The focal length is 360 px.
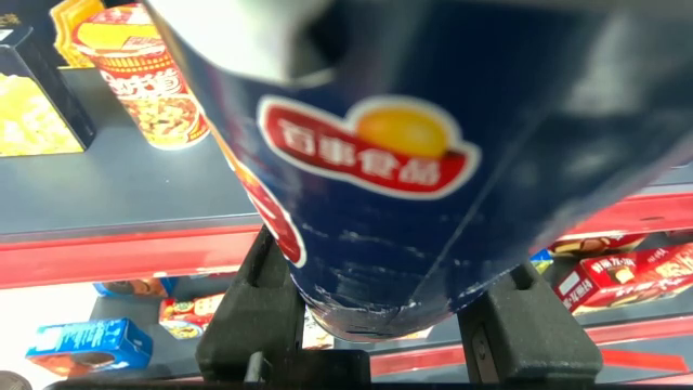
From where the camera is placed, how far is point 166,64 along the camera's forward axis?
280 mm

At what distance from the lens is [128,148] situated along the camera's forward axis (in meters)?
0.350

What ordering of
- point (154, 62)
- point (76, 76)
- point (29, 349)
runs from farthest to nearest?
point (29, 349), point (76, 76), point (154, 62)

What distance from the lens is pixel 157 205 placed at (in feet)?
1.014

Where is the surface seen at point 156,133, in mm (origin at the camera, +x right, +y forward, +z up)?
(-179, 336, 62)

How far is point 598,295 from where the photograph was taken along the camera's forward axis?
617mm

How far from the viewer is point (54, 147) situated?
33.4 centimetres

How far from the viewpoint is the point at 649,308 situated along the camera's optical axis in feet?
2.311

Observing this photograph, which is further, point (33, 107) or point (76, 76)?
point (76, 76)

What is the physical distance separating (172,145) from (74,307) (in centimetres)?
46.0

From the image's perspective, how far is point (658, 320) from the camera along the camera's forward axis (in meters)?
0.693

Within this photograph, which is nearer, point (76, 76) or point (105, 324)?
point (76, 76)

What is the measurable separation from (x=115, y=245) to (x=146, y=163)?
8.6cm

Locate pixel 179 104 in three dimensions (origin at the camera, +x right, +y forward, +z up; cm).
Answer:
(-14.7, 31.5, 8.4)

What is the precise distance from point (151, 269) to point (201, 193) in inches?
3.03

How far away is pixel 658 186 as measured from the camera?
0.338 m

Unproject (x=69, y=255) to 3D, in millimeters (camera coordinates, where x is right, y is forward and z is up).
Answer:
(-227, 290, -46)

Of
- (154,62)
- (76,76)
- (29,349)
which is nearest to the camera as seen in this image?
(154,62)

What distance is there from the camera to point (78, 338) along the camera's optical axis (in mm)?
551

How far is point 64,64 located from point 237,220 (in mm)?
329

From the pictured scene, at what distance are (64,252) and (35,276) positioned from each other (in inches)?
1.30

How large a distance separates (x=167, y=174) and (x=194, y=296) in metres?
0.352
